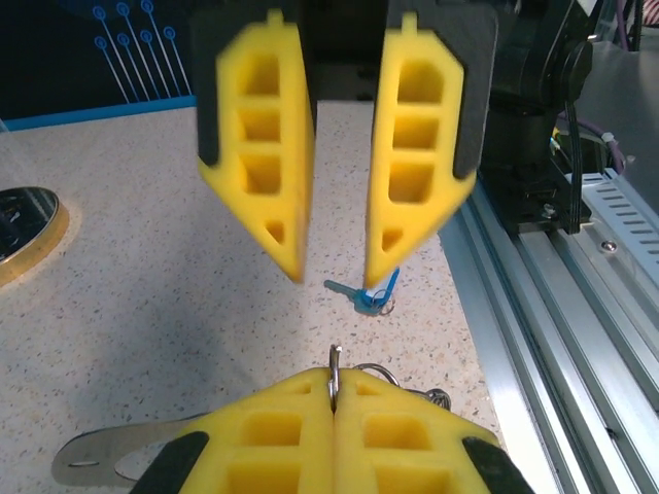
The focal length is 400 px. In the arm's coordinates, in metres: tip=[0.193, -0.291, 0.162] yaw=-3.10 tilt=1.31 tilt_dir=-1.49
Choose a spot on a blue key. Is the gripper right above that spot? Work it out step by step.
Blue key: at (371, 298)
Spot straight below the gripper: below the picture
Offset right in the picture ≈ 0.007 m
Offset up in the picture ≈ 0.149 m
Picture right, in the arm's axes = (cos(yaw), sin(yaw)) = (cos(-3.10), sin(-3.10)) = (-0.999, -0.042)
Picture up, in the arm's axes = (-sin(yaw), cos(yaw)) = (0.042, -0.999)
Move = offset right * picture right + offset up * picture up = 0.007 * (-0.999, -0.042) + 0.149 * (0.042, -0.999) = (-0.001, -0.149) m
Target = tip + move = (0.193, -0.291) + (-0.001, -0.149) = (0.192, -0.440) m
Distance to move = sqrt((-0.001)^2 + (-0.149)^2) = 0.149 m
Lined up (within 0.02 m)? 0.149 >= 0.02, so no
